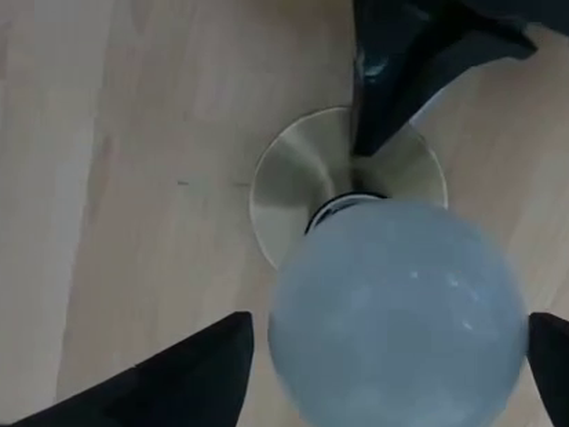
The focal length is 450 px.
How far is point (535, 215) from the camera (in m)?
0.24
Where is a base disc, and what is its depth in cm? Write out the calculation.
Location: (307, 172)
Endpoints: (249, 205), (426, 143)
Apparent span = √((426 - 249)² + (205 - 143)²) = 188 px
Physical span ≈ 9.5 cm
Depth = focal length × physical span / apparent span = 450 × 9.5 / 188 = 22.7 cm
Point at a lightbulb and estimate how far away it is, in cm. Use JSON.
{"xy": [400, 318], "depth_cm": 9.9}
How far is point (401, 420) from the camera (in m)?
0.10
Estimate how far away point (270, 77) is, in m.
0.21
